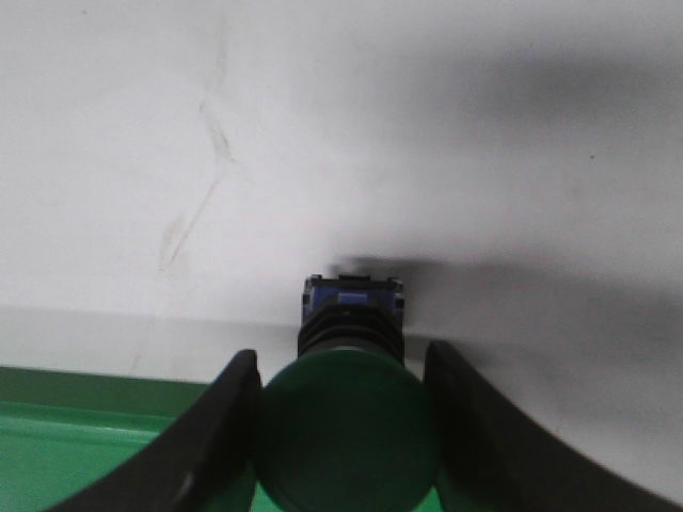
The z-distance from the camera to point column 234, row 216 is 18.5 centimeters.
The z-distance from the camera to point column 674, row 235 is 17.3 centimeters.
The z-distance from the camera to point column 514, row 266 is 17.9 centimeters.
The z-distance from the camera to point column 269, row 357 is 19.2 centimeters.
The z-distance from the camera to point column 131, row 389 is 18.8 centimeters.
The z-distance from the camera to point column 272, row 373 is 19.3 centimeters.
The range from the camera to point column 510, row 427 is 8.0 centimeters.
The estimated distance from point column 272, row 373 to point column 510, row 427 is 12.6 centimeters.
